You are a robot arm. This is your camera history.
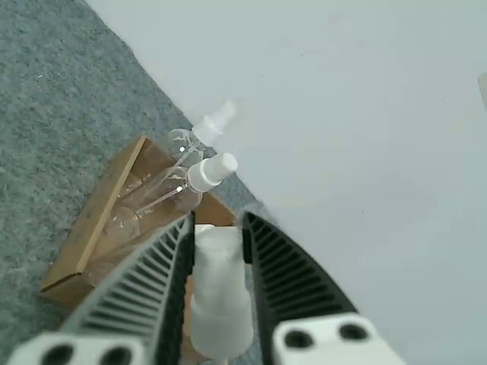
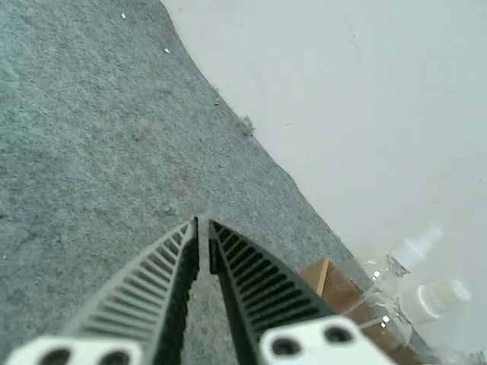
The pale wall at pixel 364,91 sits 43.3 centimeters from the camera.
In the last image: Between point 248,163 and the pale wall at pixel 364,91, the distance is 17.3 centimeters.
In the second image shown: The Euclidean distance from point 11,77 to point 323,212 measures 40.0 centimeters.
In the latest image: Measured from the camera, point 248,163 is 40.8 centimeters away.
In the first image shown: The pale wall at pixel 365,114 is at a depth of 43.9 centimeters.
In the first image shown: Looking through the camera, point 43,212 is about 24.6 centimeters away.
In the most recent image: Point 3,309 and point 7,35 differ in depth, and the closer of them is point 3,309.
